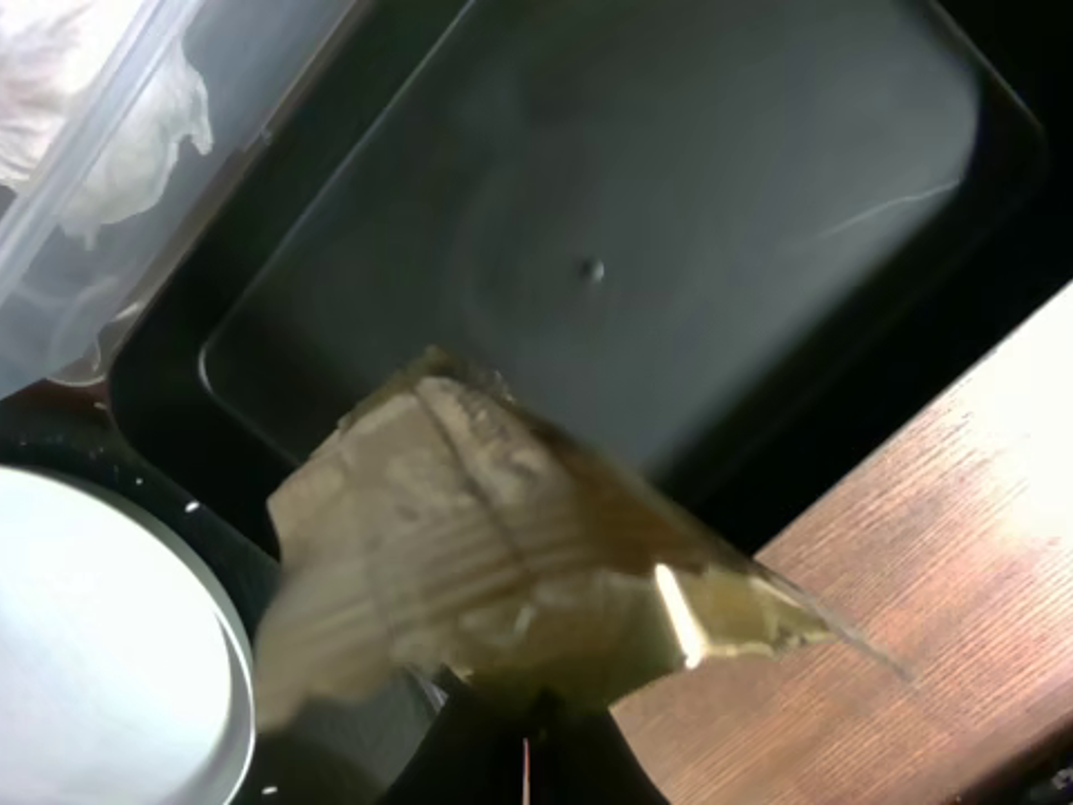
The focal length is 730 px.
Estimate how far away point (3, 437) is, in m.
0.27
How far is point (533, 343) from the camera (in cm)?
24.5
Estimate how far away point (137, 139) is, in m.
0.20
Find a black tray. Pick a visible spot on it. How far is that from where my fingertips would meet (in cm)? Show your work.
Where the fingertips would meet: at (521, 667), depth ≈ 9.5 cm
Black tray: at (517, 144), depth ≈ 22.7 cm
Forward = object depth - fingertip depth = 22.7 - 9.5 = 13.2 cm
Right of the fingertips ≈ -0.2 cm
Down from the fingertips ≈ -11.5 cm
Total distance = √(forward² + right² + down²) = √(13.2² + (-0.2)² + (-11.5)²) = 17.5 cm
